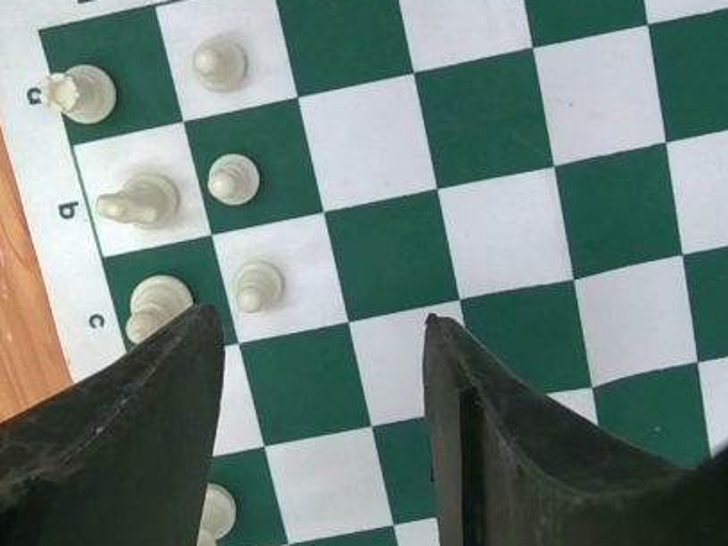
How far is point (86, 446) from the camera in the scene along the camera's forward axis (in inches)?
3.19

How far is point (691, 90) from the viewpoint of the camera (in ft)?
0.782

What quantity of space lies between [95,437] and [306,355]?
0.566 ft

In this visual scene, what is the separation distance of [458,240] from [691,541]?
0.212m

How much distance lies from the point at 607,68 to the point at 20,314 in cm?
20.6

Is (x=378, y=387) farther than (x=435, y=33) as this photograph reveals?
Yes

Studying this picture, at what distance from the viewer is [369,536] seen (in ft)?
0.885

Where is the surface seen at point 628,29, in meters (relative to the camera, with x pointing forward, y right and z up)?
(0.234, 0.082, 0.075)

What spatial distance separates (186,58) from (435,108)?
7.9 cm

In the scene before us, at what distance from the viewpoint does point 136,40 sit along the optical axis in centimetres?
23.4

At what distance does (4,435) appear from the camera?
85mm

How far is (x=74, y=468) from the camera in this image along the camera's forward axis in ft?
0.242

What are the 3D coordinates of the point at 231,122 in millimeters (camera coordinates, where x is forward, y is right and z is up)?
(240, -42, 48)

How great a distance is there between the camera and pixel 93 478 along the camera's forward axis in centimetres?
7.6

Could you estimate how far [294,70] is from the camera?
23.6 centimetres

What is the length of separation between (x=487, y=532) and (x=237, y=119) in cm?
18.8

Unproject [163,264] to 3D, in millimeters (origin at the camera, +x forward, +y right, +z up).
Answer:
(249, -65, 3)

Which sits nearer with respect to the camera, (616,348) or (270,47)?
(270,47)

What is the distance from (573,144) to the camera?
241 mm

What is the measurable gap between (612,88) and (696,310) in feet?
0.255
